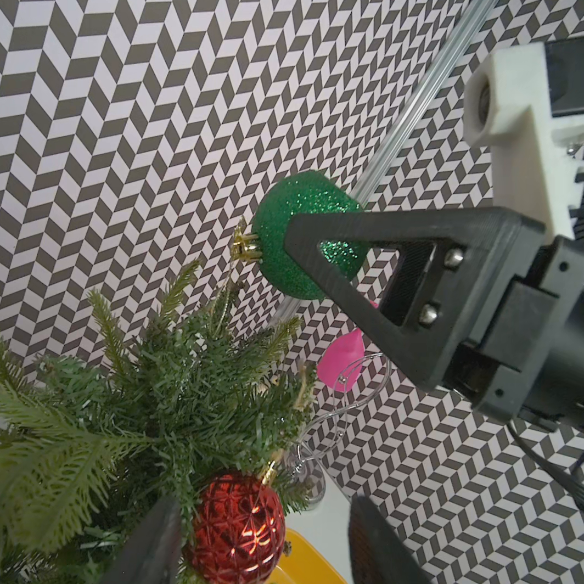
To be level with the red patterned ornament, the gripper must still advance 5 cm.
For alignment with the green bauble, the direction of travel is right.
To be level with the green bauble, the gripper must still advance 10 cm.
